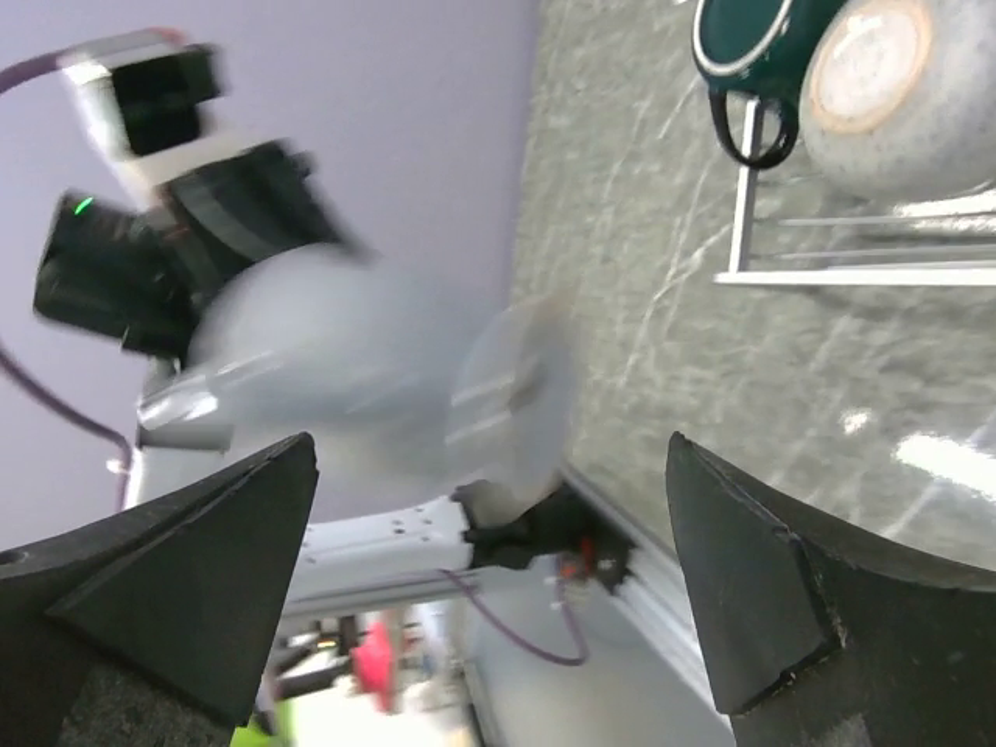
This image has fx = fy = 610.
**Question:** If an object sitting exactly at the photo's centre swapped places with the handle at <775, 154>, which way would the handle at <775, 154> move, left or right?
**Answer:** Left.

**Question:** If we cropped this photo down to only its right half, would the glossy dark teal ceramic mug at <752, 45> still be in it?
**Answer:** Yes.

